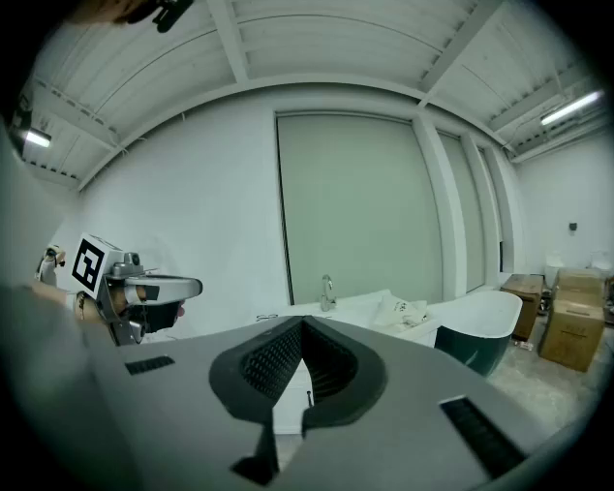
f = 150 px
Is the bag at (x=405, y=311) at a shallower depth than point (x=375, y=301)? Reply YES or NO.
YES
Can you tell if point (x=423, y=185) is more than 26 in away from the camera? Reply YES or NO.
YES
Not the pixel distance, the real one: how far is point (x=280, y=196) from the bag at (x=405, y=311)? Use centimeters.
They're about 114.9 cm apart.
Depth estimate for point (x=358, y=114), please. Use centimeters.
122.4 cm or so.
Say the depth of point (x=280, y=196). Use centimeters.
About 112.4 cm from the camera.
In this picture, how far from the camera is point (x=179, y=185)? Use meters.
0.984 m or so.
